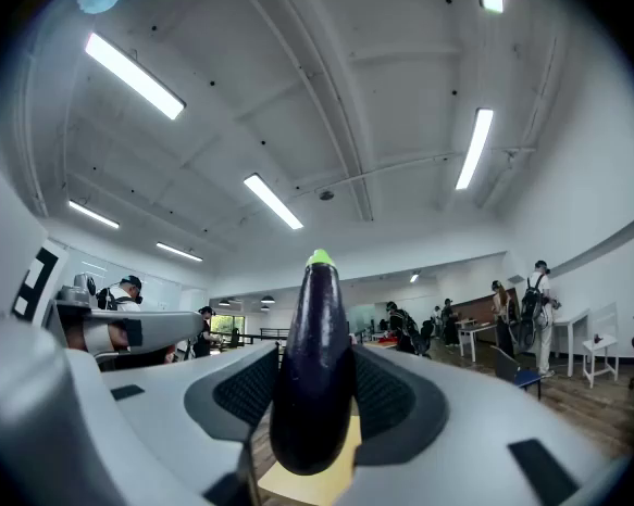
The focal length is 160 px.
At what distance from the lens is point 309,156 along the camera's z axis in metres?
2.513

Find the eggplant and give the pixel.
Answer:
(311, 365)

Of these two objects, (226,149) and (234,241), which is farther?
(234,241)

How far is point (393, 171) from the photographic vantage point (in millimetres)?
2603

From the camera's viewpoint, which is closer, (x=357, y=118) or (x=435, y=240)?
(x=357, y=118)

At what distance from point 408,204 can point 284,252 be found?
331.6 centimetres

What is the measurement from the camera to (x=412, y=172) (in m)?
2.581

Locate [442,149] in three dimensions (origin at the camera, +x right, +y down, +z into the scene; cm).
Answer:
(202.5, -173.2, 205.7)

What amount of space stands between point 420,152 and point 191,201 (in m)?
4.669

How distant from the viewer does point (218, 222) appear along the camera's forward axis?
12.953ft

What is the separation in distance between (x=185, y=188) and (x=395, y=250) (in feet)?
15.370

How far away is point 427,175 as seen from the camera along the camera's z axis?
8.510ft

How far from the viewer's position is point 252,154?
94.95 inches

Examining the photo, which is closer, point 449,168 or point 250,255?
point 449,168

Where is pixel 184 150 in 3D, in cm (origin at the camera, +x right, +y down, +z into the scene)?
(-223.8, -178.2, 210.1)

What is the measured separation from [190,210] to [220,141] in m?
2.159

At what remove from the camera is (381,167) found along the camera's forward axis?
2.577 meters

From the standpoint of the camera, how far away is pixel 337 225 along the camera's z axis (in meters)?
4.097
